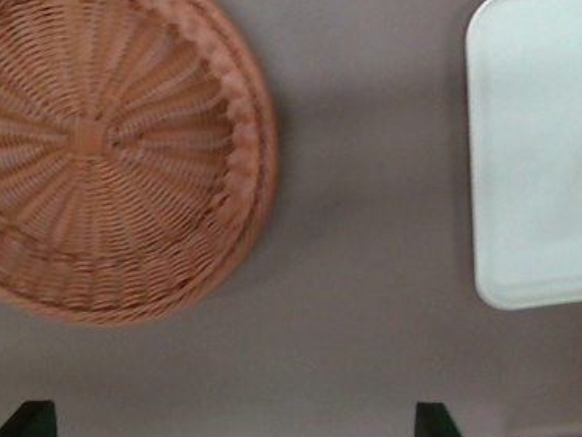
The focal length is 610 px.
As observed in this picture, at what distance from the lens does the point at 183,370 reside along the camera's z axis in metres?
0.571

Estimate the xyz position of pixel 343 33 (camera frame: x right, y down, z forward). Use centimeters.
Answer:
(4.0, -14.1, 46.2)

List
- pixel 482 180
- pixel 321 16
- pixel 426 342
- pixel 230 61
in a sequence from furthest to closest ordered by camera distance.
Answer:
pixel 426 342 > pixel 482 180 > pixel 321 16 > pixel 230 61

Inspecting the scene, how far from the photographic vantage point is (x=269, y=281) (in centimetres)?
53.7

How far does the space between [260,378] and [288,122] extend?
0.245 m

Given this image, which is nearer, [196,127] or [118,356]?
[196,127]

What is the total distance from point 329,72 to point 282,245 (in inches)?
5.92

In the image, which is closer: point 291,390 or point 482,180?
point 482,180

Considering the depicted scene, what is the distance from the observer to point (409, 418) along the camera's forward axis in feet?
1.928

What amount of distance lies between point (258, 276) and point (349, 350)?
0.111 m

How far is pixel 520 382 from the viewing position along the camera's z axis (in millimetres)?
573

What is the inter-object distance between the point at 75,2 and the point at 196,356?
32.0 centimetres

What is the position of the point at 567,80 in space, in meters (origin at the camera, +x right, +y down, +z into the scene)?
(0.215, -0.107, 0.473)

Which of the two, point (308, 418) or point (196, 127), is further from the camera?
point (308, 418)

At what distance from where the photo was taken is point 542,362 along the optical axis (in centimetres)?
56.4

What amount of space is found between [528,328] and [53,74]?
1.503 ft

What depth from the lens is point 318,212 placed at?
20.21 inches

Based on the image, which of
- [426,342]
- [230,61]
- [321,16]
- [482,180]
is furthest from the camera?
[426,342]

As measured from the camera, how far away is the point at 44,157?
487 mm

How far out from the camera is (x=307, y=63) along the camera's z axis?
0.470m

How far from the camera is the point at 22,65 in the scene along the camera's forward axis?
463 mm

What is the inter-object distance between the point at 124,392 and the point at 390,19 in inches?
16.28

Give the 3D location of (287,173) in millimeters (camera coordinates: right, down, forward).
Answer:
(-3, -37, 501)
